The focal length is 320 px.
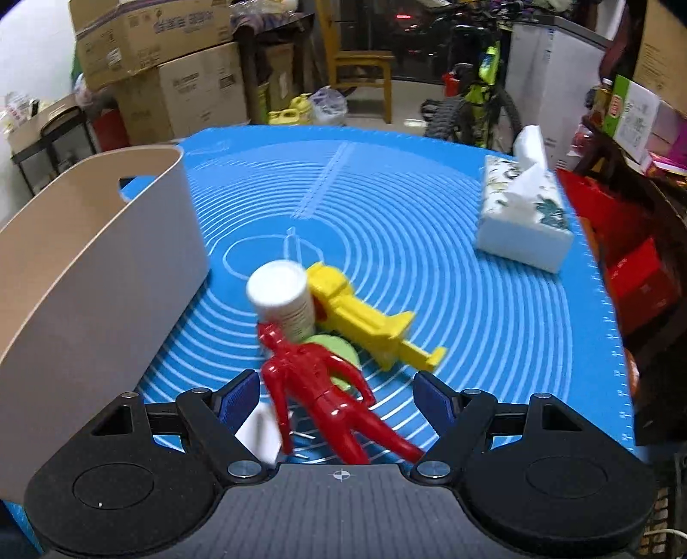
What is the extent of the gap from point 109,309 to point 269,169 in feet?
1.028

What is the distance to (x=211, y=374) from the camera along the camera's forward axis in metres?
0.214

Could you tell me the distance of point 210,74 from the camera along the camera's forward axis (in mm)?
782

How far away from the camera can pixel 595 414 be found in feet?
0.578

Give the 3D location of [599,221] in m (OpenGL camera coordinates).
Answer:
(0.738, 0.234, -0.681)

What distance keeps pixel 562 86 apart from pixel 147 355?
1.436 m

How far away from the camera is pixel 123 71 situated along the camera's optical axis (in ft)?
1.734

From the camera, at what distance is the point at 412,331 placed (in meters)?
0.233

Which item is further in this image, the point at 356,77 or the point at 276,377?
the point at 356,77

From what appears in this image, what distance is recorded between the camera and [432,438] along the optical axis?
0.181 metres

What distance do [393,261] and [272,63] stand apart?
1.394 meters

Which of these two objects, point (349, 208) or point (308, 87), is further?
point (308, 87)

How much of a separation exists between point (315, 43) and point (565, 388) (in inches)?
79.13

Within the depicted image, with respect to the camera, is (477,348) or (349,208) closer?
(477,348)

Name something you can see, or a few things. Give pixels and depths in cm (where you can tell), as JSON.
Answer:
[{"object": "green disc", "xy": [339, 351]}, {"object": "yellow toy", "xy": [365, 318], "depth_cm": 19.9}, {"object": "white bottle", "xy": [286, 299], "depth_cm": 18.0}, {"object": "blue mat", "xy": [408, 224], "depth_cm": 31.5}, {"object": "tissue pack", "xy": [522, 215], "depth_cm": 24.3}]

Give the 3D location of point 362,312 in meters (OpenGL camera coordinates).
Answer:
(0.012, -0.006, -0.202)

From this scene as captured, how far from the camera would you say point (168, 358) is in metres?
0.222

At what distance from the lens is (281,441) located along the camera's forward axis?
0.160 meters
